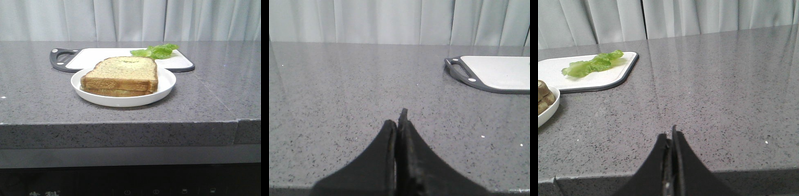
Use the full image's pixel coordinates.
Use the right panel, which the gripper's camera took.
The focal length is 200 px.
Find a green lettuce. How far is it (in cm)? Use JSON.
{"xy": [593, 63], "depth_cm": 47.8}
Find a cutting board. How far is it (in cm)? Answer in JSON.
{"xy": [599, 79], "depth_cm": 42.2}
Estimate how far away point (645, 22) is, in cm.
74.8
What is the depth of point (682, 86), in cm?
36.7
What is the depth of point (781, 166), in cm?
19.0
